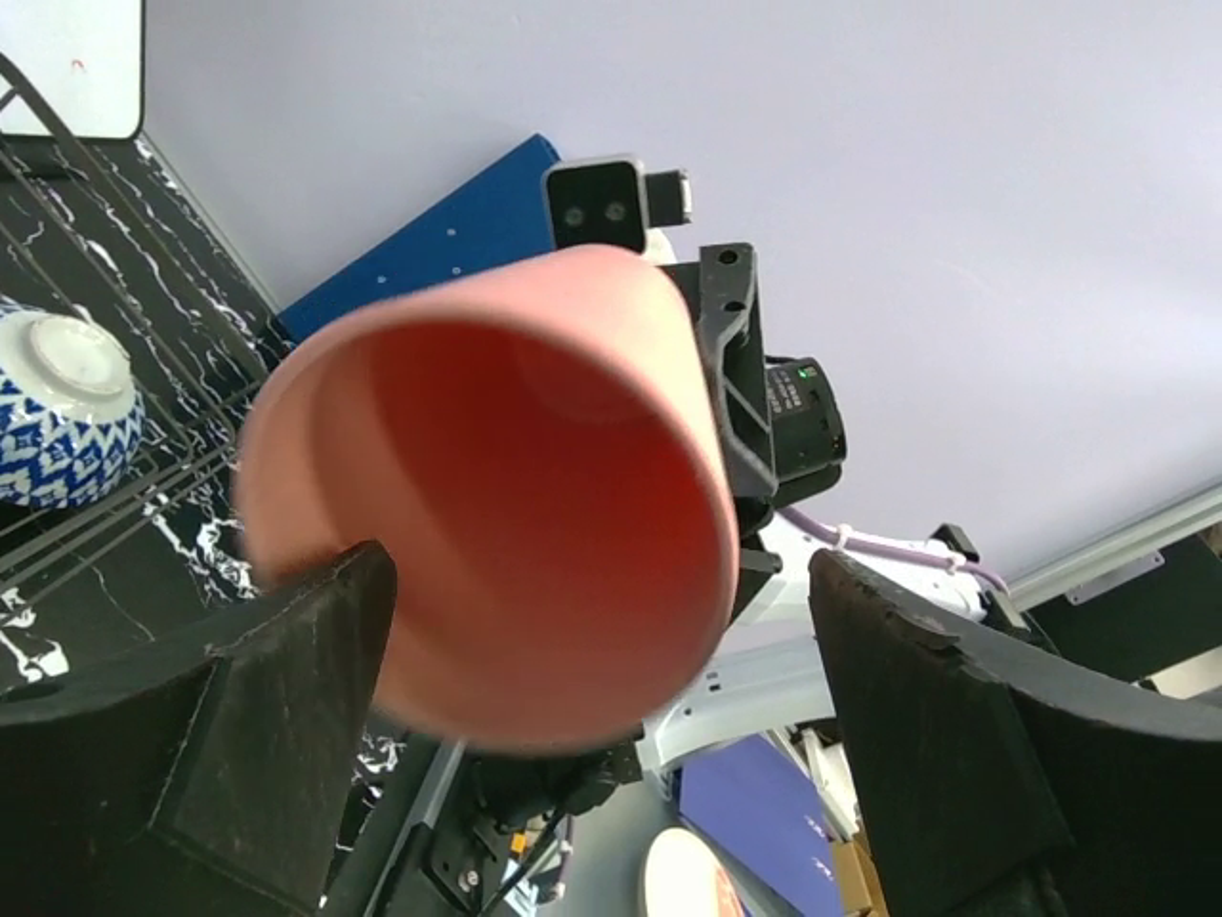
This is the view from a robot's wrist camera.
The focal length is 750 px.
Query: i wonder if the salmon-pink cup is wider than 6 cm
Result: Yes
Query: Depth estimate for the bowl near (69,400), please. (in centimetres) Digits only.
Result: 36.9
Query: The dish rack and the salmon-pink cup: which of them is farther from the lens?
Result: dish rack
